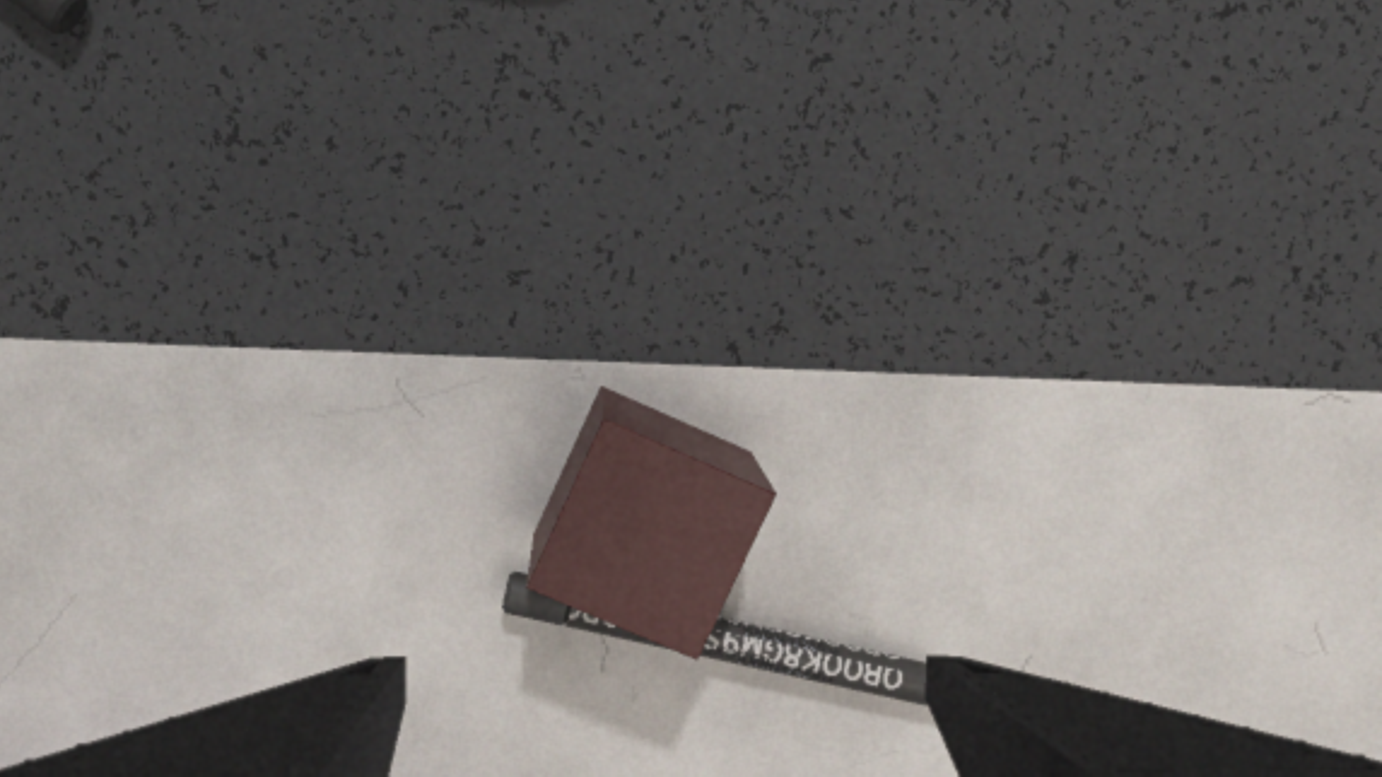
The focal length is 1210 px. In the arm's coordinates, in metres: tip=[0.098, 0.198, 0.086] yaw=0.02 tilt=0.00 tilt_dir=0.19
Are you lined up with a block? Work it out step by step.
Block: pixel (649, 524)
Spot straight below the gripper: (639, 511)
Offset right in the image ≈ 0.002 m
Offset up in the image ≈ -0.003 m
Image right, in the arm's axes = (cos(yaw), sin(yaw)) = (cos(0.02), sin(0.02)) = (1.000, 0.020)
Image up, in the arm's axes = (-sin(yaw), cos(yaw)) = (-0.020, 1.000)
Move = offset right × image right + offset up × image up = 0.002 × (1.000, 0.020) + (-0.003) × (-0.020, 1.000) = (0.002, -0.003) m
New position = tip + move = (0.098, 0.198) + (0.002, -0.003) = (0.100, 0.195) m
Distance to move = √(0.002² + (-0.003)²) = 0.004 m
Lined up (within 0.02 m)? 0.004 < 0.02, so yes
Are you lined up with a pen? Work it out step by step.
Pen: pixel (753, 647)
Spot straight below the gripper: (639, 511)
Offset right in the image ≈ 0.026 m
Offset up in the image ≈ -0.038 m
Image right, in the arm's axes = (cos(yaw), sin(yaw)) = (cos(0.02), sin(0.02)) = (1.000, 0.020)
Image up, in the arm's axes = (-sin(yaw), cos(yaw)) = (-0.020, 1.000)
Move = offset right × image right + offset up × image up = 0.026 × (1.000, 0.020) + (-0.038) × (-0.020, 1.000) = (0.027, -0.037) m
New position = tip + move = (0.098, 0.198) + (0.027, -0.037) = (0.125, 0.161) m
Distance to move = √(0.027² + (-0.037)²) = 0.046 m
Lined up (within 0.02 m)? 0.046 ≥ 0.02, so no
